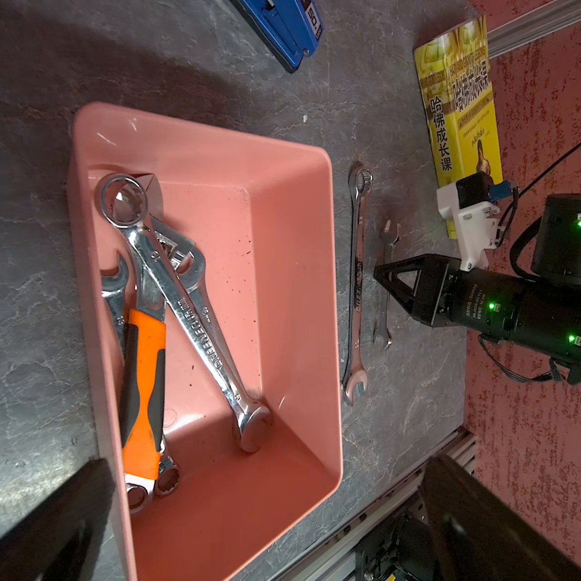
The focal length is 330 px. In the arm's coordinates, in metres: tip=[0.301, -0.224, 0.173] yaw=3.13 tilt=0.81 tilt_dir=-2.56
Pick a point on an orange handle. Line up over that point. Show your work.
Orange handle: at (144, 382)
Going straight down, the gripper lands at: (112, 360)
Gap right in the image ≈ 0.013 m
Gap up in the image ≈ -0.011 m
Image right, in the arm's axes = (cos(yaw), sin(yaw)) = (cos(3.13), sin(3.13)) = (-1.000, 0.012)
Image up, in the arm's axes = (-sin(yaw), cos(yaw)) = (-0.012, -1.000)
Move = gap right * image right + gap up * image up = 0.013 * (-1.000, 0.012) + (-0.011) * (-0.012, -1.000) = (-0.013, 0.011) m
Target = tip + move = (0.301, -0.224) + (-0.013, 0.011) = (0.288, -0.213) m
Length of the move = sqrt((-0.013)^2 + 0.011^2) = 0.017 m
Already lined up (within 0.02 m)? 0.017 < 0.02, so yes
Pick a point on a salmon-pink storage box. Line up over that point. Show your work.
Salmon-pink storage box: at (260, 252)
Going straight down, the gripper lands at: (112, 360)
Gap right in the image ≈ 0.120 m
Gap up in the image ≈ 0.070 m
Image right, in the arm's axes = (cos(yaw), sin(yaw)) = (cos(3.13), sin(3.13)) = (-1.000, 0.012)
Image up, in the arm's axes = (-sin(yaw), cos(yaw)) = (-0.012, -1.000)
Move = gap right * image right + gap up * image up = 0.120 * (-1.000, 0.012) + 0.070 * (-0.012, -1.000) = (-0.121, -0.069) m
Target = tip + move = (0.301, -0.224) + (-0.121, -0.069) = (0.180, -0.293) m
Length of the move = sqrt((-0.121)^2 + (-0.069)^2) = 0.139 m
Already lined up (within 0.02 m)? 0.139 >= 0.02, so no
